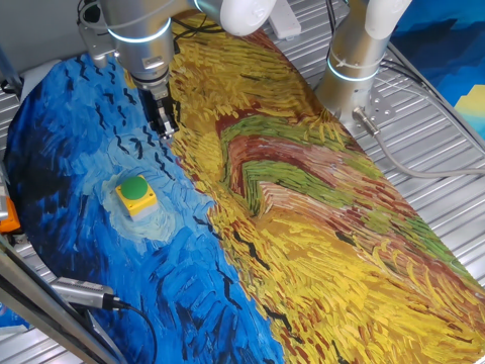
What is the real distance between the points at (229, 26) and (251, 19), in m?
0.033
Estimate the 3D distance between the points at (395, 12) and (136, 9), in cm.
55.0
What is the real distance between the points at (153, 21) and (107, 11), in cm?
6.5
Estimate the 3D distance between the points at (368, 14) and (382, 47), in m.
0.121
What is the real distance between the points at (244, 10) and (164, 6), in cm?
13.0
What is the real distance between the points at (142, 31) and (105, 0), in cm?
6.8
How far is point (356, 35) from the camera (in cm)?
99.9
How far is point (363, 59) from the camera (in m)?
1.044
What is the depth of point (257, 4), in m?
0.654
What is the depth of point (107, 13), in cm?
67.6
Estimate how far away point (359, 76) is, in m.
1.091
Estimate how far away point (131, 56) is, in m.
0.736
